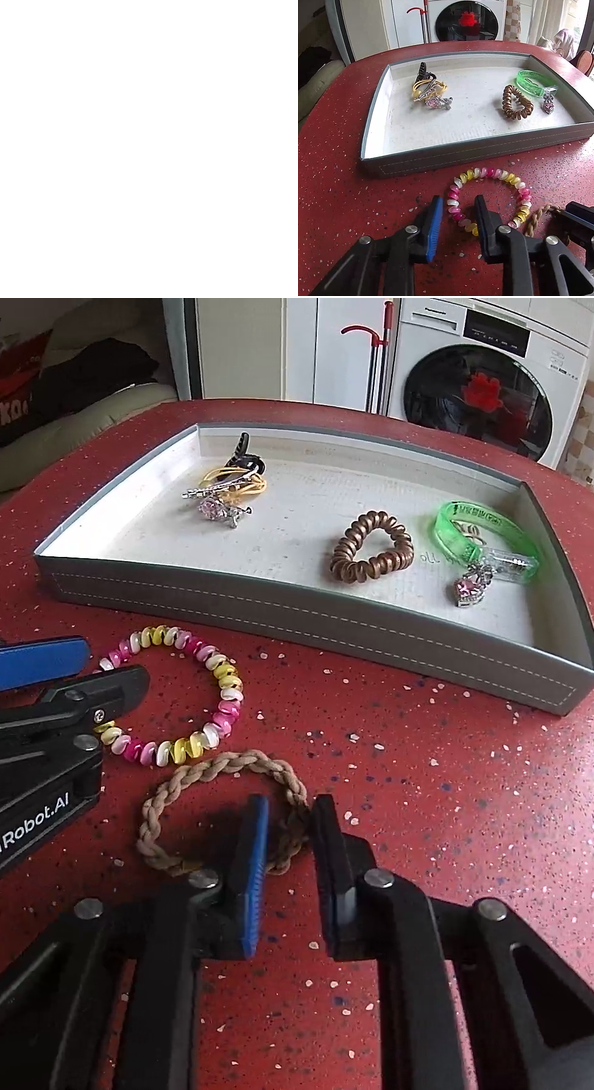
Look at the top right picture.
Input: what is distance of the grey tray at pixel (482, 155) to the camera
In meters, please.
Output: ~0.140 m
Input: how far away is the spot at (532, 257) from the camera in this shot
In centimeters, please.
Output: ~5.6 cm
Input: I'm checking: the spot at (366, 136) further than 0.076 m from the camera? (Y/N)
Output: Y
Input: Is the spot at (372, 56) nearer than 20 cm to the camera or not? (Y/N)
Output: N
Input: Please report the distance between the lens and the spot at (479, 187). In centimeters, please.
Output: ~13.3 cm
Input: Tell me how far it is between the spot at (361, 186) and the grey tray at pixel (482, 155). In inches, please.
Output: ~5.0 in
